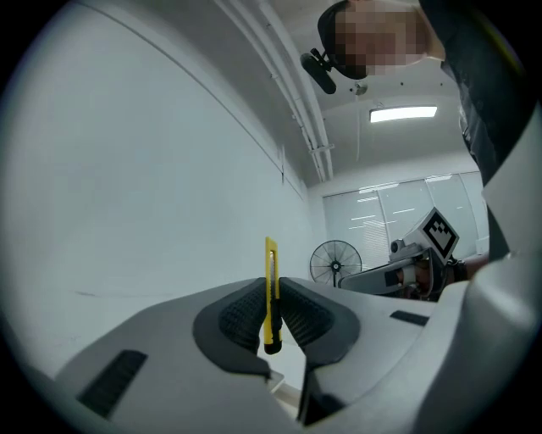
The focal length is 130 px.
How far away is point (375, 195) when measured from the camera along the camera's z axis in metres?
2.052

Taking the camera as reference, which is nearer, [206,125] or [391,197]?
[206,125]

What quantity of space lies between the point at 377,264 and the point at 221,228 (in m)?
2.533

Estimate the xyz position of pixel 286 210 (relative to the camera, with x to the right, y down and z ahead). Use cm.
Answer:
(14.8, -5.1, 137.2)

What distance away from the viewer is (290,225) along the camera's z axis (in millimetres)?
1422

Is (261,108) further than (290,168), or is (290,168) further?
(290,168)

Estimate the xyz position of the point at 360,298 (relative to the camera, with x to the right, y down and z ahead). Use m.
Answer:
(0.055, 0.053, 0.063)

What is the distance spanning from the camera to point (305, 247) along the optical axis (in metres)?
1.809

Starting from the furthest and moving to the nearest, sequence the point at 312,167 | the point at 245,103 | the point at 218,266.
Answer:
1. the point at 312,167
2. the point at 245,103
3. the point at 218,266

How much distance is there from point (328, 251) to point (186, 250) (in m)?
2.075

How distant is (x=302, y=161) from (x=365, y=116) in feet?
5.113

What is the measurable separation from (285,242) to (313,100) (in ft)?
4.997

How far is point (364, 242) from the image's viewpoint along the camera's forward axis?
6.549 ft

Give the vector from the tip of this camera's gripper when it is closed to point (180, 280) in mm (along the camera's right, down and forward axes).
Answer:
(-343, 182, 265)

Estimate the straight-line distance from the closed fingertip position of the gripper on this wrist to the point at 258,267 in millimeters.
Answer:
754

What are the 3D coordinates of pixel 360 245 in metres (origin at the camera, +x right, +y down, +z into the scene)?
(1.580, 0.546, 2.019)

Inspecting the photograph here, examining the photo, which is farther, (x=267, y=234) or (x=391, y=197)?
(x=391, y=197)

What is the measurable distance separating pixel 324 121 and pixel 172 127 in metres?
2.621

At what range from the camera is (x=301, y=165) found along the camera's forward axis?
7.981ft

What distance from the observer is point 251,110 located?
3.359 feet

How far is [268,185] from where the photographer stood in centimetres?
107.7

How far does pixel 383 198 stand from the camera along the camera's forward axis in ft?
6.467

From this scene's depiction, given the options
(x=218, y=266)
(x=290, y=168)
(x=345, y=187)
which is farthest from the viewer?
(x=345, y=187)

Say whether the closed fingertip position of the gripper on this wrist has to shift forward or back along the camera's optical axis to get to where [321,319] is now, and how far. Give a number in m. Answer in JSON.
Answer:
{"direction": "back", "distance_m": 0.049}

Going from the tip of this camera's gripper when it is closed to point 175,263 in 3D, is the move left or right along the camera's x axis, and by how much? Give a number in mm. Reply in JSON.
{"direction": "left", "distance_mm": 353}

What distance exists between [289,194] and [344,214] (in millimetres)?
1399

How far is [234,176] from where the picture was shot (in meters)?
0.718
